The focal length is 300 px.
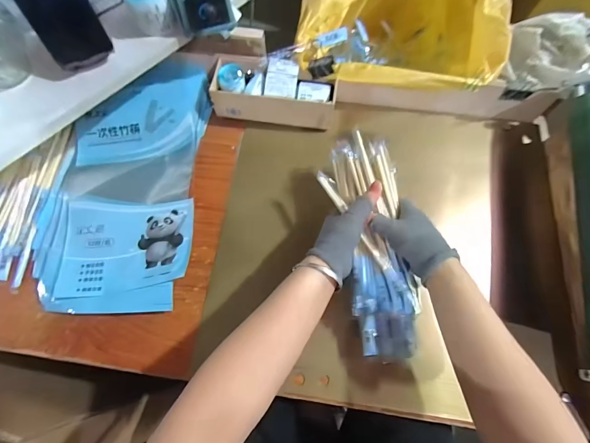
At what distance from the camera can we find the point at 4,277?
45.8cm

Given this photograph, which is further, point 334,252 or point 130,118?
point 130,118

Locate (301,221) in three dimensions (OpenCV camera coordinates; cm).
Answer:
(1.0, 0.1, 49.2)

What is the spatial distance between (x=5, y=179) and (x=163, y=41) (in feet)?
1.10

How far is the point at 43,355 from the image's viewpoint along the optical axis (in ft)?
1.41

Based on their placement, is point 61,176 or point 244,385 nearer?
point 244,385

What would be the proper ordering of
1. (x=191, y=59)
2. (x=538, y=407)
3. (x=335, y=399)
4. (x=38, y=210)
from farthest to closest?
1. (x=191, y=59)
2. (x=38, y=210)
3. (x=335, y=399)
4. (x=538, y=407)

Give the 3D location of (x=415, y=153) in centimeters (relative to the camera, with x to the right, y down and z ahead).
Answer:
(23.4, -13.1, 59.1)

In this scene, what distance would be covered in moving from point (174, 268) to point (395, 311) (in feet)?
0.99

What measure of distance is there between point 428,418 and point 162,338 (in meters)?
0.38

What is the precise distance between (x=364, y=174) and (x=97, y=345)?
444mm

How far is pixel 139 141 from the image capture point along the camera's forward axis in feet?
1.68

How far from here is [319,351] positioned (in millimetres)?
427

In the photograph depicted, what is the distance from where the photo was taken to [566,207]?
0.48m

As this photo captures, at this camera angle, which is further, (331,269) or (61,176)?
(61,176)

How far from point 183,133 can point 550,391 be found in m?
0.58

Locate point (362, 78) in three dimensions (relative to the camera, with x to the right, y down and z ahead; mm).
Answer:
(114, -241, 514)

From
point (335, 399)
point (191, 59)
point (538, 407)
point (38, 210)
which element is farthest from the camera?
point (191, 59)

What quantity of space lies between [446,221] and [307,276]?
0.33 m

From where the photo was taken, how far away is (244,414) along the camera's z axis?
27.7 centimetres

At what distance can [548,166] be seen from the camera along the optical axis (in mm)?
519

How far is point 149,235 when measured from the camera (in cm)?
46.7

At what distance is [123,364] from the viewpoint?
0.42 metres
